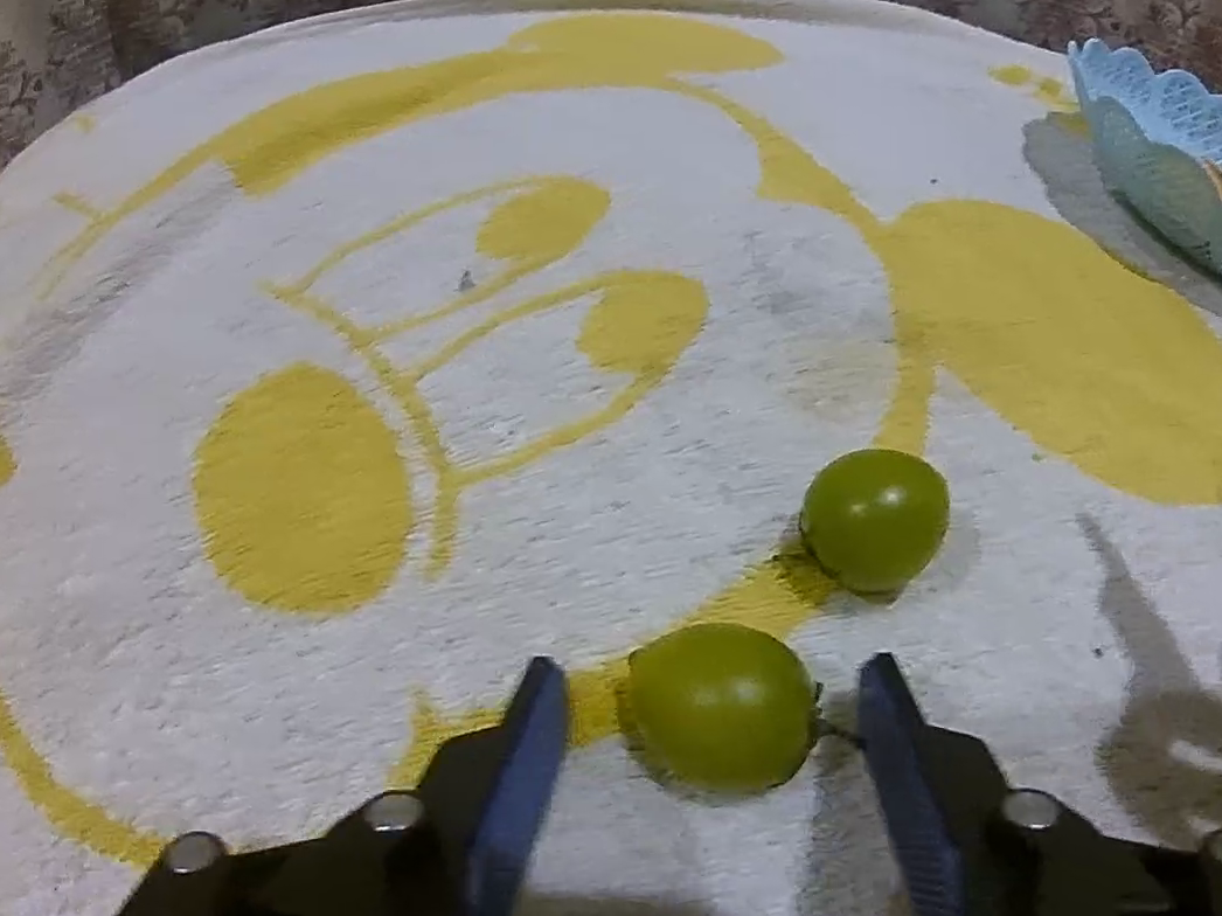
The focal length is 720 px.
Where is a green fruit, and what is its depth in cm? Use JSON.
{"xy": [872, 521], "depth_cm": 13.2}
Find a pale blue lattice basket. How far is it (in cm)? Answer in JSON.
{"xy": [1177, 131], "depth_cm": 32.5}
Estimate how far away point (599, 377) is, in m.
0.178
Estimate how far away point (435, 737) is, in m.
0.116
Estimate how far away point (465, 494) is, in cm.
15.0
